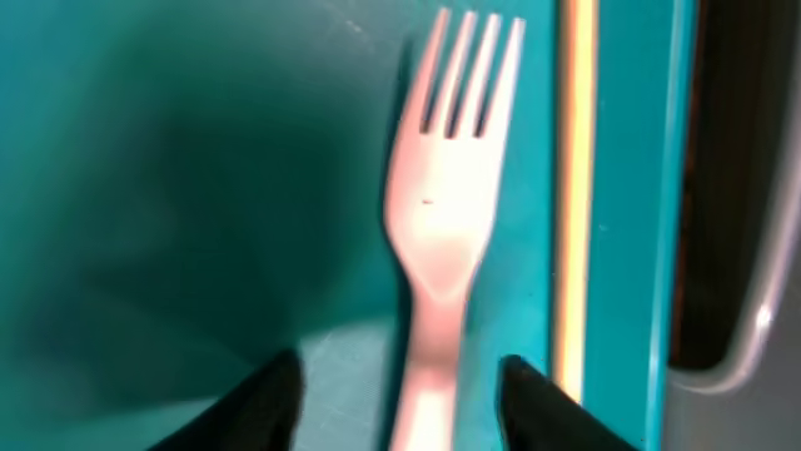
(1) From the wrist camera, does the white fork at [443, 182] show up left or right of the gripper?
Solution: right
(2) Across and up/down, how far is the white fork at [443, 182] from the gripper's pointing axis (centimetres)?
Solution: right 1.0 / up 4.2
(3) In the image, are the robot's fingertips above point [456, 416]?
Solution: yes
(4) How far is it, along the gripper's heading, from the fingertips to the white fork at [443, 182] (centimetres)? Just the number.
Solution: 1.3
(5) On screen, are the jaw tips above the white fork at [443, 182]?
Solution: no
